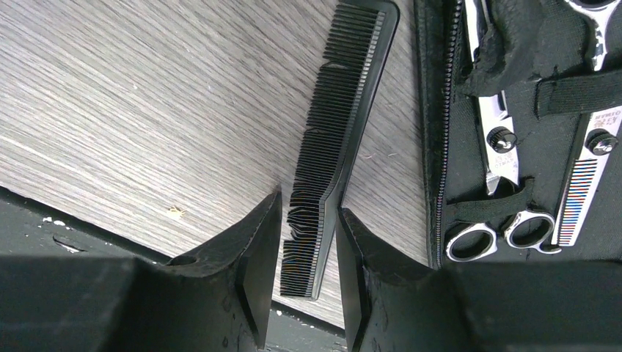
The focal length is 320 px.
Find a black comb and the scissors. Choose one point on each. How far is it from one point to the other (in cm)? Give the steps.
Black comb: at (366, 20), depth ≈ 10.2 cm
Scissors: at (497, 136), depth ≈ 11.7 cm
Offset across the image ≈ 6.3 cm
Depth offset = 11.7 - 10.2 = 1.5 cm
Total distance = √(offset across the image² + depth offset²) = √(6.3² + 1.5²) = 6.5 cm
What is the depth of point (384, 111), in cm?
12.5
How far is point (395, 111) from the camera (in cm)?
12.5
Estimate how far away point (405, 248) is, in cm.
17.9
